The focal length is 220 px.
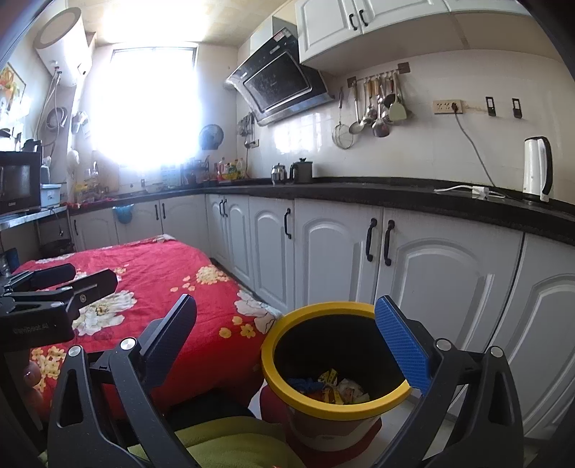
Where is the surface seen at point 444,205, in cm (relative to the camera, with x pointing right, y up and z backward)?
(35.4, 6.8, -39.6)

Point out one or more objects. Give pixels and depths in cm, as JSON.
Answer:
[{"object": "bin", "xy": [316, 310], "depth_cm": 43.4}]

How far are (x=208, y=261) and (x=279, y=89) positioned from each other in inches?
57.97

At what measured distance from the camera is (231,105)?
2.290 m

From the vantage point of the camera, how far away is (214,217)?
5.597ft

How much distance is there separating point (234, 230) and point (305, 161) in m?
0.706

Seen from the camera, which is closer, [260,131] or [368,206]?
[368,206]

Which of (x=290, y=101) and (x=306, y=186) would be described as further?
(x=290, y=101)

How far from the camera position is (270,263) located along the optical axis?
1.110 meters

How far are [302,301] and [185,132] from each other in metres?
2.174

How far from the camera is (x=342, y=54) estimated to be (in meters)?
0.860

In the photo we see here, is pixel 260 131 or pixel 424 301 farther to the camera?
pixel 260 131

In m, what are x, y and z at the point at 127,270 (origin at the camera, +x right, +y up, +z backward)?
(-0.420, -0.091, -0.468)

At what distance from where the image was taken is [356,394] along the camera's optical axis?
38.9cm

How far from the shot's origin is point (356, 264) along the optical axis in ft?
2.186

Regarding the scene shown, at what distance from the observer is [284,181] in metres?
1.461

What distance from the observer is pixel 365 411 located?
0.188 m

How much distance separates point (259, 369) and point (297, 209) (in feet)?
2.129
